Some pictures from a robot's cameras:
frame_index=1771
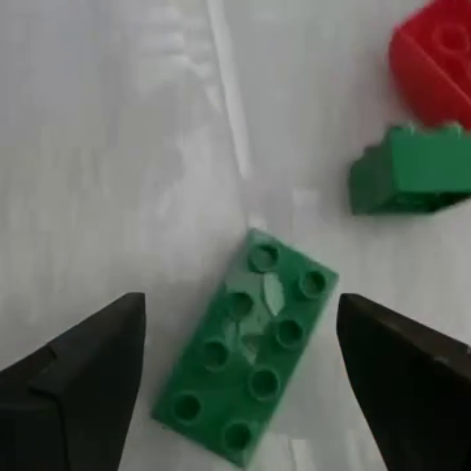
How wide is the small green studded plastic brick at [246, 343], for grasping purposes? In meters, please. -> Approximately 0.032 metres.
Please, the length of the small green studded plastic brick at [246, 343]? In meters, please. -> Approximately 0.064 metres.
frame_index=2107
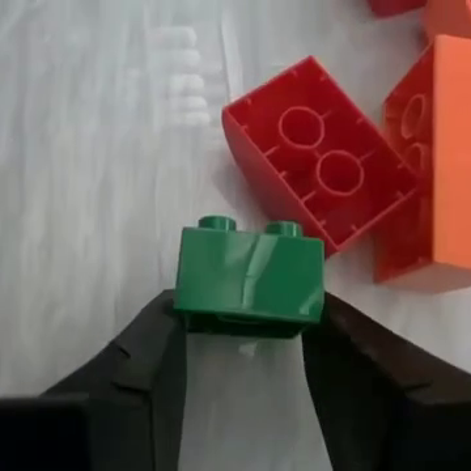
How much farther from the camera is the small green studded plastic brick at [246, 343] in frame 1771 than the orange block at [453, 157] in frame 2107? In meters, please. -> 0.022 metres.
